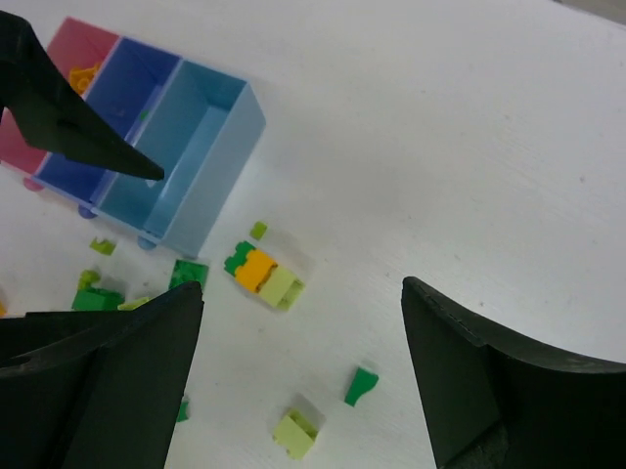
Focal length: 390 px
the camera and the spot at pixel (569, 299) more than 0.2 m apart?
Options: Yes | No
Yes
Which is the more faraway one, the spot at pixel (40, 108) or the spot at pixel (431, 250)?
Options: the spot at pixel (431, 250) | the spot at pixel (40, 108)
the spot at pixel (431, 250)
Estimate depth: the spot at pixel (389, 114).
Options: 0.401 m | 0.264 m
0.401 m
